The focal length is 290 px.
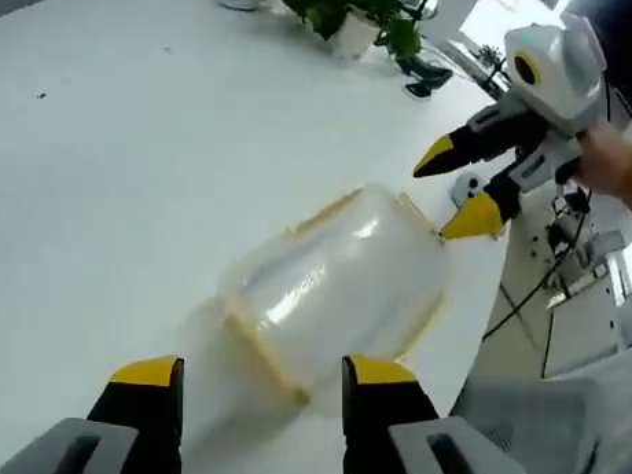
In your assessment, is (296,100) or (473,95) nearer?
(296,100)

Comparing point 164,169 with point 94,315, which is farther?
point 164,169

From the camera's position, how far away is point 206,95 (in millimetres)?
314

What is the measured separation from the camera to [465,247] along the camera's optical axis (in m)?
0.396

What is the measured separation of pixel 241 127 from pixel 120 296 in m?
0.226

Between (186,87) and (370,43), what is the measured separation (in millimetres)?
398

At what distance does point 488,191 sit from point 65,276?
1.047ft

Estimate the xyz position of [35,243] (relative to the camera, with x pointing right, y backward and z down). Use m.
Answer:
(-0.222, -0.151, 0.009)

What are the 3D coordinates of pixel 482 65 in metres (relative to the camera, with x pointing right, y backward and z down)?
(2.191, -2.737, -2.066)

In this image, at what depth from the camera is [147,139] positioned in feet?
0.809

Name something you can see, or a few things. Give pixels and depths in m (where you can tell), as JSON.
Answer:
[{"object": "clear plastic food container", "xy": [335, 282]}, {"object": "white table", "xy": [74, 165], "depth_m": 0.196}]

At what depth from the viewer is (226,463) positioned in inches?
5.94

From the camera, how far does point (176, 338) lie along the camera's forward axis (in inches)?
7.12

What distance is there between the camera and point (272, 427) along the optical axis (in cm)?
17.9

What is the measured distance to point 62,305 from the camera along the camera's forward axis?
0.481 ft

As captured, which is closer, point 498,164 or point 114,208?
point 114,208

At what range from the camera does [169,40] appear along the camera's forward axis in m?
0.350

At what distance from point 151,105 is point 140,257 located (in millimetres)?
192
